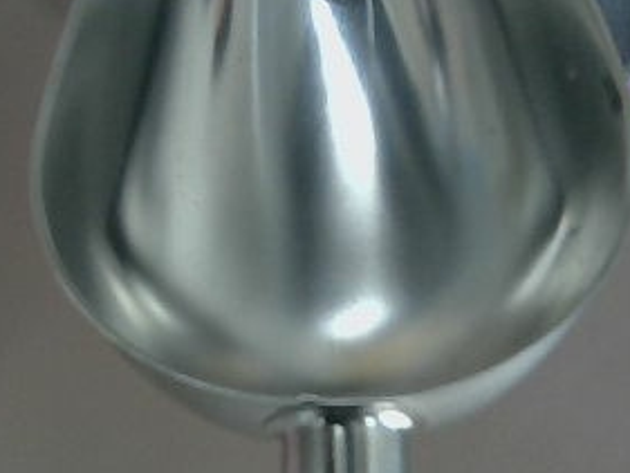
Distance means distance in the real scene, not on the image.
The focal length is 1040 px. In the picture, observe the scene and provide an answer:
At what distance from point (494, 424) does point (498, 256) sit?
0.908ft

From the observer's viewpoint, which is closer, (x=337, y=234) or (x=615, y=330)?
(x=337, y=234)

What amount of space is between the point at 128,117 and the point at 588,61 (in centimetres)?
5.7

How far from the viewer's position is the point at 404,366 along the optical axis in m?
0.115

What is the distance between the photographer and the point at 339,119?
125 mm

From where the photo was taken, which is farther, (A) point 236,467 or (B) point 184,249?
(A) point 236,467

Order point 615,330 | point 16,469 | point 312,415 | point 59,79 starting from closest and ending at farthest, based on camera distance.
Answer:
point 312,415 → point 59,79 → point 16,469 → point 615,330

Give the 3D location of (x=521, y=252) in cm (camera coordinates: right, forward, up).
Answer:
(2.4, 12.4, -0.2)

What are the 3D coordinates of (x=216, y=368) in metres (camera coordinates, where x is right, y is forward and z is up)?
(-0.011, 0.117, -0.015)

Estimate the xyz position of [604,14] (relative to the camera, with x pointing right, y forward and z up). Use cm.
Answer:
(10.0, 37.5, 7.7)

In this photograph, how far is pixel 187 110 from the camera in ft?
0.418

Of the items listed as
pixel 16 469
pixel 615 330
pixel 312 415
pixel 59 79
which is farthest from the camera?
pixel 615 330

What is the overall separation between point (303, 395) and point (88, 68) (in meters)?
0.051

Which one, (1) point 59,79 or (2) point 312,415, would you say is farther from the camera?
(1) point 59,79

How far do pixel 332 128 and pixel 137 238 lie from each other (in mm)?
27

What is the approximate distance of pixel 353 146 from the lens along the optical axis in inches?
4.88

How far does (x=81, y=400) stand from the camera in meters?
0.367

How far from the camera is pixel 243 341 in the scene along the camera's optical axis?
11.7cm

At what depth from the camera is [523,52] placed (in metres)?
0.131

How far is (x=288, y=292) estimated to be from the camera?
0.389ft

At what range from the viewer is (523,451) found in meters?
0.389

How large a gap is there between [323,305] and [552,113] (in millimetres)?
38

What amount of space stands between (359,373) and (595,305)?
0.954 feet
